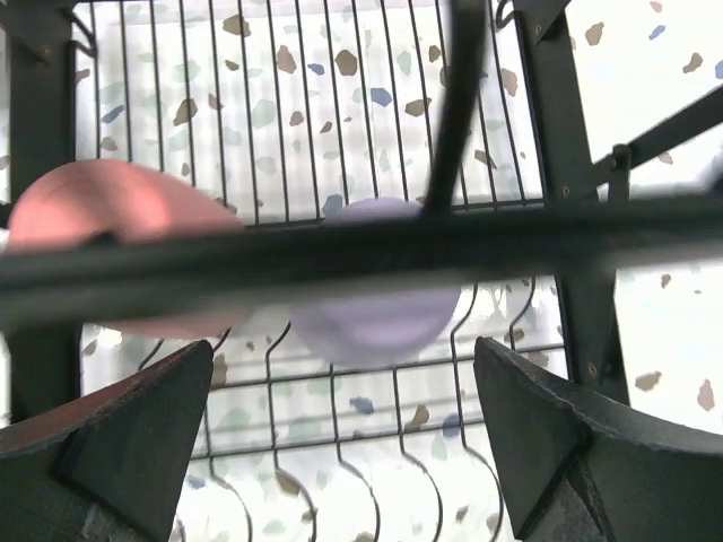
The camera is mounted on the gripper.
<question>How far do you reckon the lavender cup located at (379, 323) is from the coral-pink cup located at (113, 210), in cm?</question>
<answer>9.4</answer>
<question>Depth check: is point (188, 384) in front of the rack located at (558, 124) from the camera's point of view?</question>
<answer>Yes.</answer>
<question>I'd like to know the distance between point (567, 115) and the rack located at (558, 124). Measure in cm.</question>
<answer>0.9</answer>
<question>How far does point (503, 145) sit from point (247, 491), in cm?</question>
<answer>27.1</answer>
